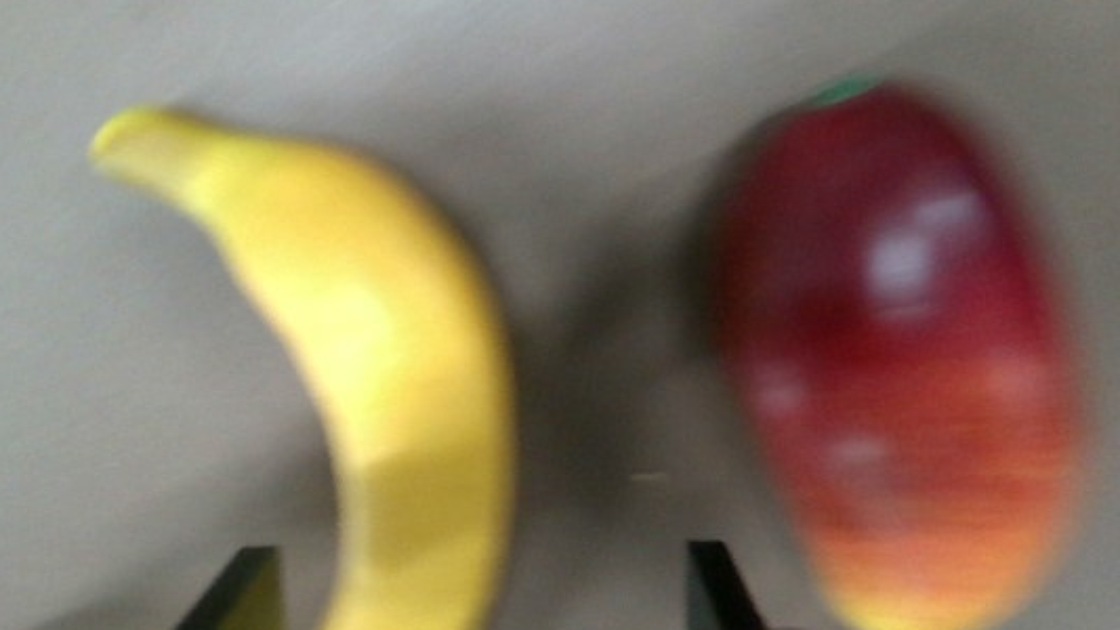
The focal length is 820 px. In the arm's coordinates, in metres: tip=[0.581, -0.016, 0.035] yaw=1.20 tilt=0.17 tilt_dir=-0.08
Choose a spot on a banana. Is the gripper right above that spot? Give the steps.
Banana: at (375, 297)
Spot straight below the gripper: (487, 561)
Offset right in the image ≈ -0.019 m
Offset up in the image ≈ 0.057 m
Image right, in the arm's axes = (cos(yaw), sin(yaw)) = (cos(1.20), sin(1.20)) = (0.362, 0.932)
Image up, in the arm's axes = (-sin(yaw), cos(yaw)) = (-0.932, 0.362)
Move = offset right · image right + offset up · image up = -0.019 · (0.362, 0.932) + 0.057 · (-0.932, 0.362) = (-0.060, 0.003) m
New position = tip + move = (0.581, -0.016) + (-0.060, 0.003) = (0.521, -0.013) m
Distance to move = √((-0.060)² + 0.003²) = 0.060 m
Lined up (within 0.02 m)? 0.060 ≥ 0.02, so no
